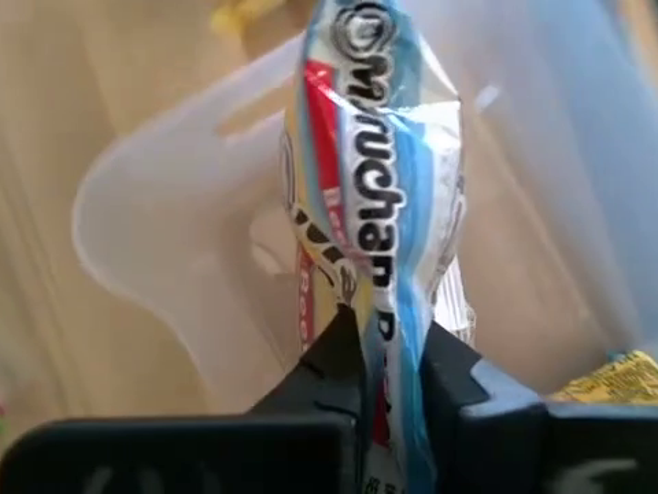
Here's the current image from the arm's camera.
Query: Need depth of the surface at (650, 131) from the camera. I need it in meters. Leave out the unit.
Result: 0.176
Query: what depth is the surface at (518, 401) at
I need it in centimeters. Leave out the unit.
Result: 6.0
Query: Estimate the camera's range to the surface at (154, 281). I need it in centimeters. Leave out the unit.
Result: 19.3
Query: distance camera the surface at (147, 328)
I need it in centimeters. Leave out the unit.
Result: 19.3
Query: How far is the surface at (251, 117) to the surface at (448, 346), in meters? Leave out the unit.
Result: 0.144
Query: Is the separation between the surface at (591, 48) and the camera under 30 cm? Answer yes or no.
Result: yes
